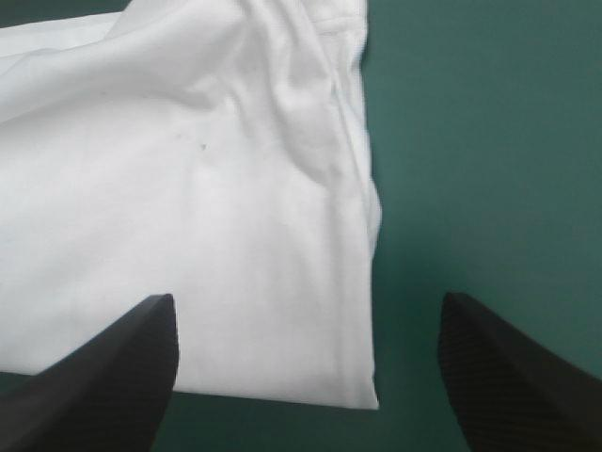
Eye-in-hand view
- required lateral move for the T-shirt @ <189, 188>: left
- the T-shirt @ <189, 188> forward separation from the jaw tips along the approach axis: 5.2 inches
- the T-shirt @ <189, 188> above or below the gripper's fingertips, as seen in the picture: above
